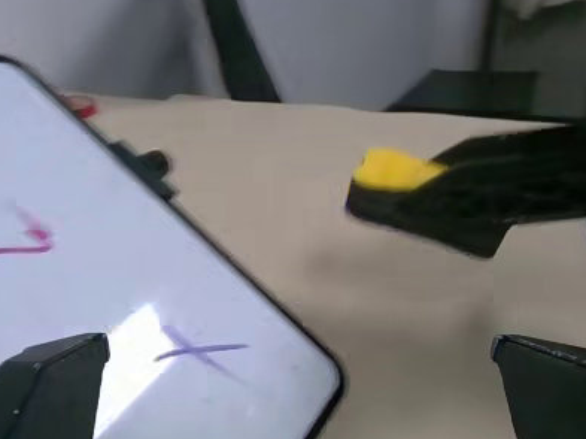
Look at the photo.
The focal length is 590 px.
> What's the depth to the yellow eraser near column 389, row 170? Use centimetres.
Close to 23.4 cm.
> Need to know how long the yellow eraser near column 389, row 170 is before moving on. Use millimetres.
I make the yellow eraser near column 389, row 170 about 35 mm.
